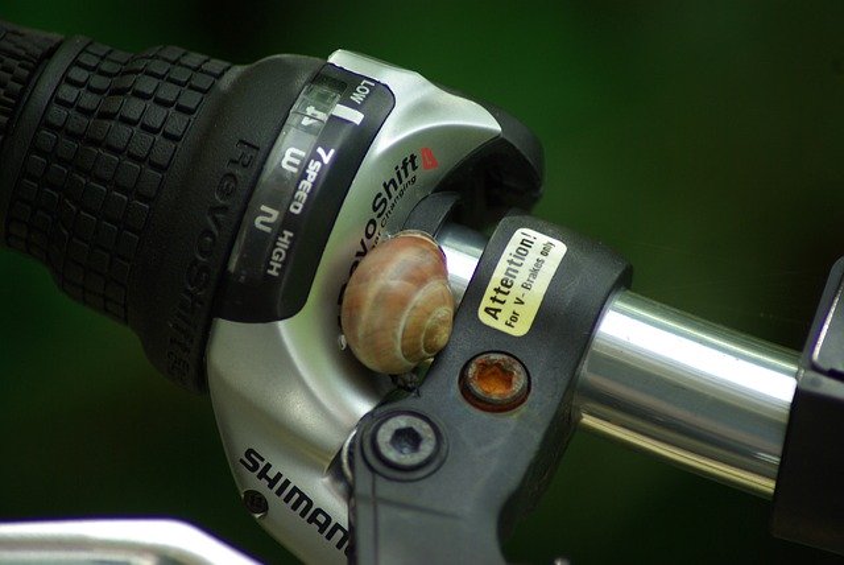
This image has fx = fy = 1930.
width of the yellow warning sticker in scene - 0.9 cm.
the snail shell width (real) - 2.3 cm.
the screw head at <405, 441> / the yellow warning sticker at <520, 281> distance - 3.2 cm.
the hex bolt at <495, 382> distance from the snail shell at <398, 304> - 2.0 cm.
est. length of the yellow warning sticker - 1.7 cm.
the hex bolt at <495, 382> width, estimated - 0.9 cm.
depth to the hex bolt at <495, 382> - 30.5 cm.
camera depth of the snail shell - 30.0 cm.
